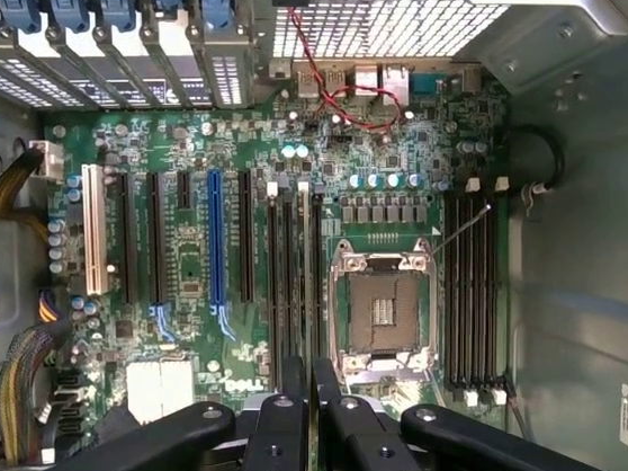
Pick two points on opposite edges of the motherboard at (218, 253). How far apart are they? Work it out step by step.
True span ≈ 31.9 cm
Endpoints: (49, 256), (505, 249)
Span in the image = √((505 - 49)² + (256 - 249)²) = 456 px
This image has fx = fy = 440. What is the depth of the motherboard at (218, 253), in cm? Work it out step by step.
Distance = focal length · true span / span in the image = 440 · 31.9 / 456 = 30.8 cm
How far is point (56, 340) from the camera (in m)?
0.244
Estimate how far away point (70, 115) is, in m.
0.301
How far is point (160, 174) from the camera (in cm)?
29.9
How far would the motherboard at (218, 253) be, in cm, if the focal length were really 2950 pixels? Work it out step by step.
Distance = focal length · true span / span in the image = 2950 · 31.9 / 456 = 206.4 cm
